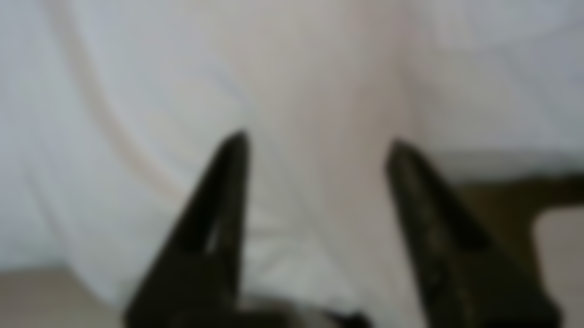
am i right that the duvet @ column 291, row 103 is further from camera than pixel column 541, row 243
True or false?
false
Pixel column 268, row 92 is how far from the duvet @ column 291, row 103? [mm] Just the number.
19
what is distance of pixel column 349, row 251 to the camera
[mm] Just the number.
247
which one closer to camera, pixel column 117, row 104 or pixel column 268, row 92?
pixel column 268, row 92
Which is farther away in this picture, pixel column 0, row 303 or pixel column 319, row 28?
pixel column 0, row 303
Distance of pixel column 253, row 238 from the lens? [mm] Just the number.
264
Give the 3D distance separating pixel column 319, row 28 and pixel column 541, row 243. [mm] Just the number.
259
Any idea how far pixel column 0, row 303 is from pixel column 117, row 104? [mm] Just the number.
1488
